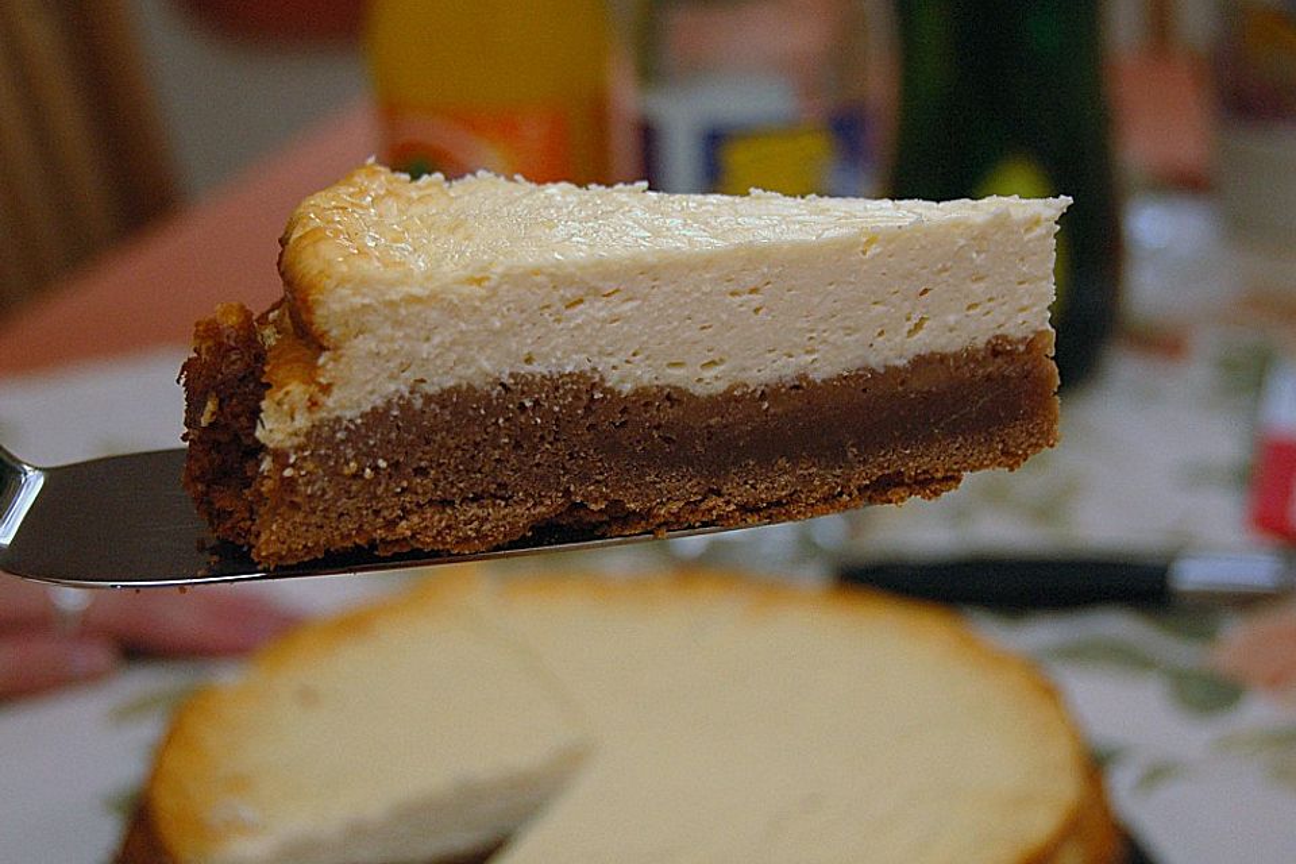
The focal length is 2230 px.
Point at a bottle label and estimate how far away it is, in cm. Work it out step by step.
Location: (748, 139)
Edge pixels: (645, 126), (867, 153)
Size in the image = sqrt((867 - 645)^2 + (153 - 126)^2) = 224 px
Actual size: about 7.0 cm
Distance = focal length * actual size / size in the image = 2230 * 7.0 / 224 = 69.7 cm
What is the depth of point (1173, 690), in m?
0.538
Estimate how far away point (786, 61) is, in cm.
71.1
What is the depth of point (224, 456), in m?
0.393
